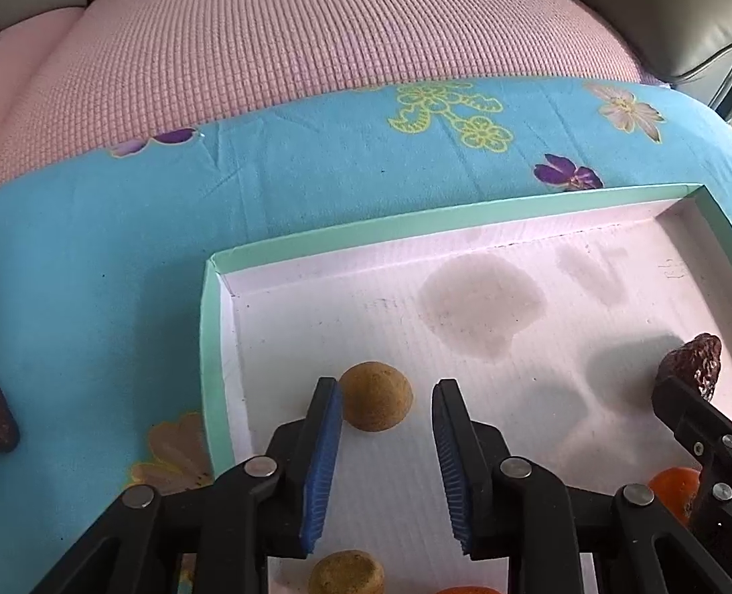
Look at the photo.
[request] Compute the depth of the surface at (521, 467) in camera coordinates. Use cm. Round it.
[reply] Approximately 7 cm
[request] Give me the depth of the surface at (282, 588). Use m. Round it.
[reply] Approximately 0.12 m
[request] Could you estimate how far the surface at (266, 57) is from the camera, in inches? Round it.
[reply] Approximately 11 in
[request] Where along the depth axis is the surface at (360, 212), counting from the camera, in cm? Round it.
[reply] Approximately 20 cm
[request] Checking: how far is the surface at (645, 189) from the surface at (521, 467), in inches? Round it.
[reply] Approximately 7 in
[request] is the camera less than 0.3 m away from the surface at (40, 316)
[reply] Yes
